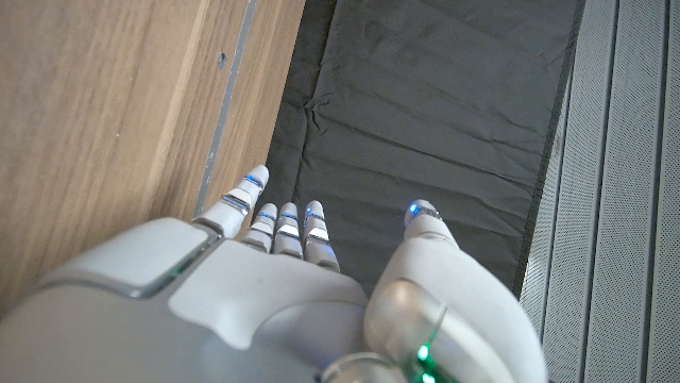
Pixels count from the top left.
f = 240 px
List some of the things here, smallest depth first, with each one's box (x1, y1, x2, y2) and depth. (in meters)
brown wooden panel: [151, 0, 249, 220]; 0.195 m
brown wooden panel: [205, 0, 304, 206]; 0.341 m
black fabric sheet: [259, 0, 580, 293]; 0.678 m
gray perforated metal panel: [543, 0, 616, 383]; 1.230 m
gray perforated metal panel: [520, 79, 571, 336]; 1.390 m

